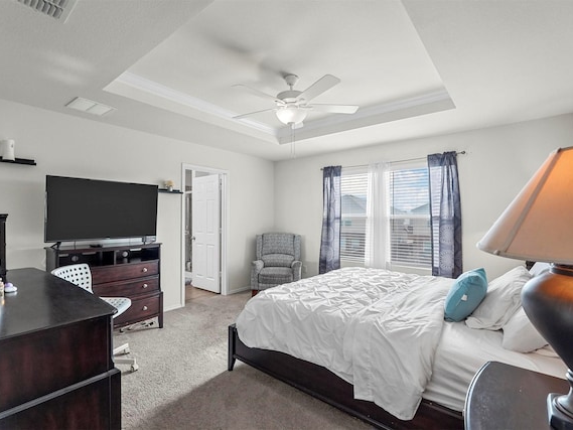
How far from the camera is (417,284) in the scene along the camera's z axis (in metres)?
3.06

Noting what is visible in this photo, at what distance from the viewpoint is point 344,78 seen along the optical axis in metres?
2.97

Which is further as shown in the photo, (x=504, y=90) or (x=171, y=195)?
(x=171, y=195)

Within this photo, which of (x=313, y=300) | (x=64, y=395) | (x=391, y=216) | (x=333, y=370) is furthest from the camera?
(x=391, y=216)

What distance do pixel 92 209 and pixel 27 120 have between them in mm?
1104

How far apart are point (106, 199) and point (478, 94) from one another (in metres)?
3.98

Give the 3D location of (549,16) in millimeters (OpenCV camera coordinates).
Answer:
(1498, -1132, 1756)

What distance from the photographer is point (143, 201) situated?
146 inches

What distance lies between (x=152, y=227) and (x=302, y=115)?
2362mm

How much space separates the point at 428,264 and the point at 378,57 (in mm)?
2926

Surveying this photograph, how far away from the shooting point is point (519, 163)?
367 centimetres

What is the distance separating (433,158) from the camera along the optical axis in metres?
4.20

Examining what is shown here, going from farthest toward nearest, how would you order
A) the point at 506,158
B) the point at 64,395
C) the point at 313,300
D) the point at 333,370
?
the point at 506,158, the point at 313,300, the point at 333,370, the point at 64,395

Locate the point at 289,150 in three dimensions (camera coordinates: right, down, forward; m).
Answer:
(0.04, -1.08, 5.05)

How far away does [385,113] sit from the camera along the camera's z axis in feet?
12.1

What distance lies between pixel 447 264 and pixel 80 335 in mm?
4071

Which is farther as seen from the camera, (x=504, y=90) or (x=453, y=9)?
(x=504, y=90)

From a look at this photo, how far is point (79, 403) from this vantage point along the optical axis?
129 cm

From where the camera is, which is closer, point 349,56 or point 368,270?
point 349,56

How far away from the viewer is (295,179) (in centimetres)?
571

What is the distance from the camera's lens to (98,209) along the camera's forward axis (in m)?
3.28

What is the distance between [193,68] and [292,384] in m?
2.82

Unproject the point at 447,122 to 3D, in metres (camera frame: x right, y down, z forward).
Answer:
(1.93, -1.11, 3.66)
